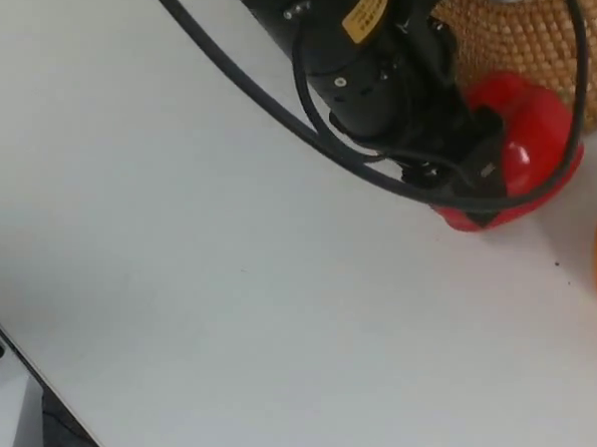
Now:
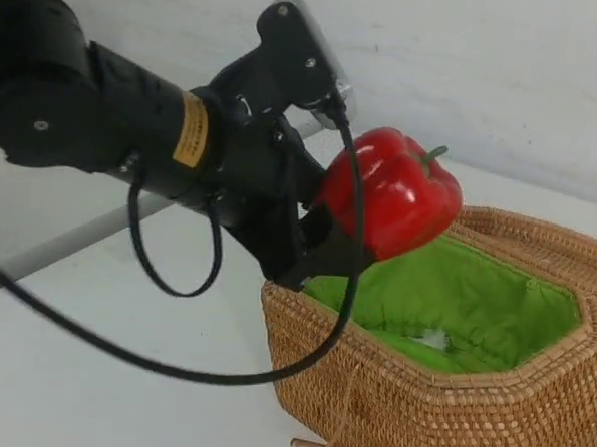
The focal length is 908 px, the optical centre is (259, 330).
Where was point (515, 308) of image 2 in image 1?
out of view
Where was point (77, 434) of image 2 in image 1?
[116, 78]
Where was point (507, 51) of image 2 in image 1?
out of view
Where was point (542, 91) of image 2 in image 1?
out of view
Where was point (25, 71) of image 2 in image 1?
moved
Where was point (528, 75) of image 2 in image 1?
out of view
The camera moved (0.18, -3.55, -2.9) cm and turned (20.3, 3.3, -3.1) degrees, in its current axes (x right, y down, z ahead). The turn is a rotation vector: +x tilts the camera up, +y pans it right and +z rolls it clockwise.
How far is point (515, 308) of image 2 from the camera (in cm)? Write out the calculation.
Match in image 1: out of view, so can't triangulate
Estimated depth ≈ 72.2 cm
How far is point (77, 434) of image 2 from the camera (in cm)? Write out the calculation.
Match in image 1: (116, 78)
Lens distortion: small
With the camera's turn undone = (116, 78) rotated by (-20.3, -3.3, 3.1) degrees = (72, 397)
Parallax in y = 397 - 434 = -37 px
Pixels from centre = 397 - 330 = 67 px
Depth = (focal length × move down - pixels from centre × move ahead) / parallax = (908 × (-3.55) - 67 × (-2.9)) / (-37) = (-3223.4 - (-194.3)) / (-37) = -3029.1 / (-37) = 81.9 cm
